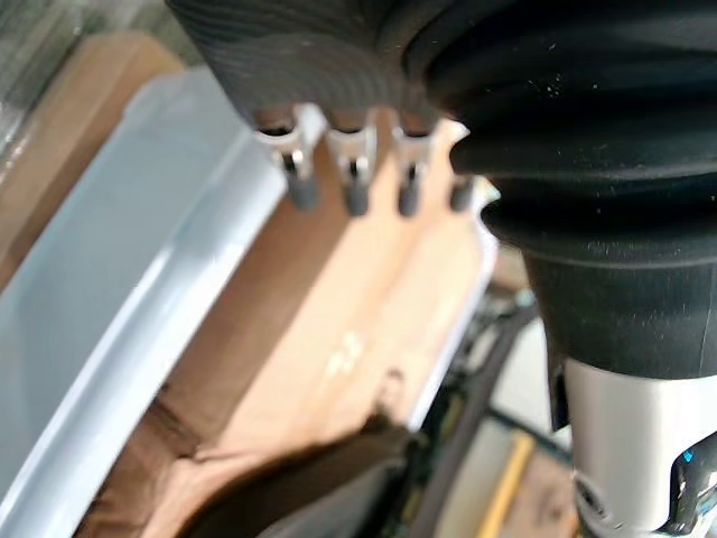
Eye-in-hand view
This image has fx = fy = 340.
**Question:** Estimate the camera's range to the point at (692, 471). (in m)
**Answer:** roughly 0.078 m

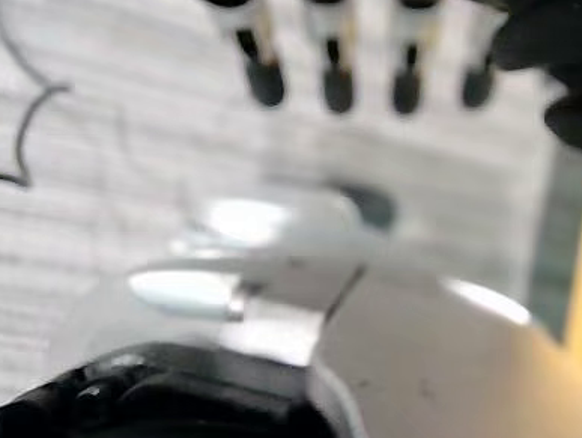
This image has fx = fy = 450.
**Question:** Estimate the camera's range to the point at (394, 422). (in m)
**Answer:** roughly 0.087 m

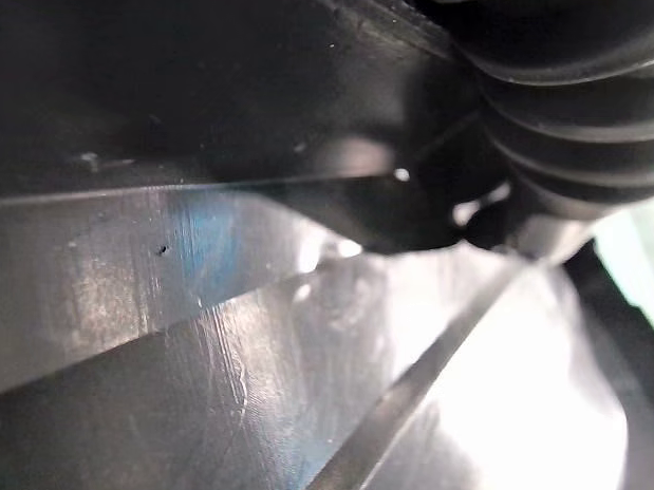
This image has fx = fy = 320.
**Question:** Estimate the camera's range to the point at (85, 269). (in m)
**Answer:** roughly 0.084 m

